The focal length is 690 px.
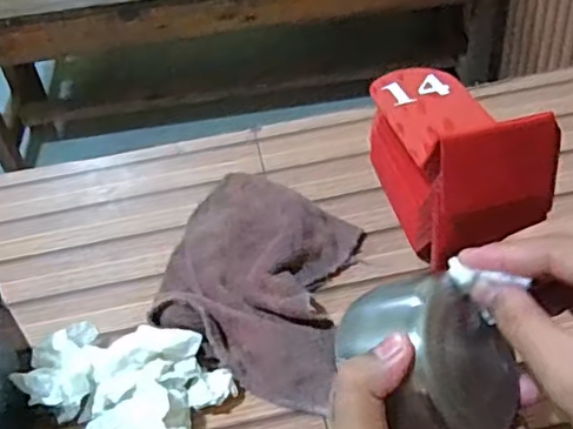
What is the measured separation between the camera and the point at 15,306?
0.488m

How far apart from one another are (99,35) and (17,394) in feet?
3.888

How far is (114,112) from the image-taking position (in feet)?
6.073

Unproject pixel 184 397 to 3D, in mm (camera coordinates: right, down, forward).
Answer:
(-60, 108, 409)

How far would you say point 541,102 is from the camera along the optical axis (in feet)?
2.014

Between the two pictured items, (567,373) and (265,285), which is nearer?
(567,373)

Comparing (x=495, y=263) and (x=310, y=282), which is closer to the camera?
(x=495, y=263)

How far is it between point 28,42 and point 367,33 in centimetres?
80.0

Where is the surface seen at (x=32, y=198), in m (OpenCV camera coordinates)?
(-0.208, -0.014, 0.568)

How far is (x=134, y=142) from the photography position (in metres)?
1.681

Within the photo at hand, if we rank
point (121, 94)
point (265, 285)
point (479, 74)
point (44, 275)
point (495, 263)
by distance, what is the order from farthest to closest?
point (121, 94) > point (479, 74) > point (44, 275) > point (265, 285) > point (495, 263)

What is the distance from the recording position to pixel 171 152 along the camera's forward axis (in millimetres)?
591

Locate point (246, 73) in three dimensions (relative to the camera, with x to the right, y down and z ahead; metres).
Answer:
(-0.106, -0.375, 1.839)

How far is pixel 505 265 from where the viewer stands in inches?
12.19

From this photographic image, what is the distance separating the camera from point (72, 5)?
1397mm

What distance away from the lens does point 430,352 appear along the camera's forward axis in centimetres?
29.7

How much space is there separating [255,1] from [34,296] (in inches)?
42.86

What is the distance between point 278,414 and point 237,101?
4.956ft

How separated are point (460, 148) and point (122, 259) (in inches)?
10.42

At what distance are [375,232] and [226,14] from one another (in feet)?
3.446

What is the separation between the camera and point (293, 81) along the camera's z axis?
1.833 metres

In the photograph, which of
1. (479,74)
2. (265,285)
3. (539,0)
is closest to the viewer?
(265,285)

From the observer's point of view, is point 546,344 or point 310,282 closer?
point 546,344
